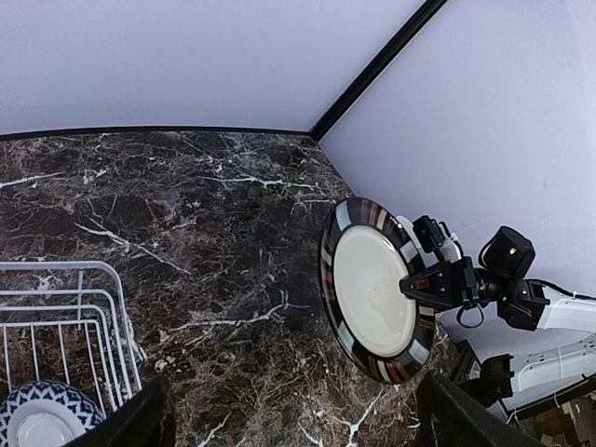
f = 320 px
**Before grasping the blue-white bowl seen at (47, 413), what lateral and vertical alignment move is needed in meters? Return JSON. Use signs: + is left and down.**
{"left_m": 0.187, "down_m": 0.110}

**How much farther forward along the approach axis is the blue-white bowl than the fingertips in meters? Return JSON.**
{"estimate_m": 0.027}

